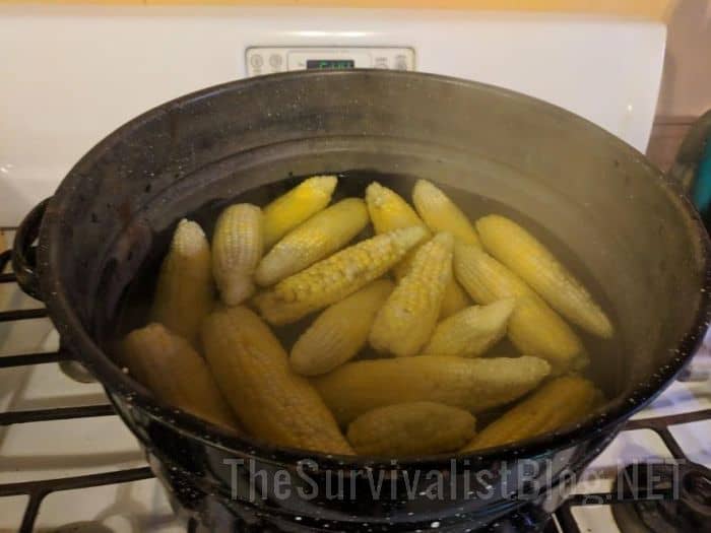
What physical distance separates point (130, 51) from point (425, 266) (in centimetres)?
38

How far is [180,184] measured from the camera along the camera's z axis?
0.60 metres

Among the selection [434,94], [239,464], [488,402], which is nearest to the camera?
[239,464]

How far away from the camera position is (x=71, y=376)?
638 mm

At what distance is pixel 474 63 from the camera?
0.70 meters

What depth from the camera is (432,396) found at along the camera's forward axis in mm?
472

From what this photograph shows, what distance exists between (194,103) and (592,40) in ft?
1.44

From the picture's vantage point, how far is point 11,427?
0.58m

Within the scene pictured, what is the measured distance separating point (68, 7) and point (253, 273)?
345mm

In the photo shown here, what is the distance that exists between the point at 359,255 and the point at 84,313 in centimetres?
24

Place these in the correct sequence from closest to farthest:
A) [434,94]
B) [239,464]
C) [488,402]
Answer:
[239,464] → [488,402] → [434,94]

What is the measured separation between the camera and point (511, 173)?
0.64m

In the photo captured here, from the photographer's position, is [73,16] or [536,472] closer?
[536,472]

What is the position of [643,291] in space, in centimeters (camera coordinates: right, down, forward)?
(23, 2, 52)

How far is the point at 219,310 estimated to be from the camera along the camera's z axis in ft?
1.79

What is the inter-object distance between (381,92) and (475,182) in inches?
5.3

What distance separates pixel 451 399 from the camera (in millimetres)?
472

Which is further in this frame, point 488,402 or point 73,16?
point 73,16

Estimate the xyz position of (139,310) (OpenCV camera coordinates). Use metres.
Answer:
(-0.19, 0.04, 0.55)

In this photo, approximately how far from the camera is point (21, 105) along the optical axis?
0.67 metres

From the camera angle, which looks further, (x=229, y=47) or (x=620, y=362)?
(x=229, y=47)

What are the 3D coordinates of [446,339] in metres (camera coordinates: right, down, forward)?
(0.07, 0.06, 0.52)

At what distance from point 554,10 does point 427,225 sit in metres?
0.32
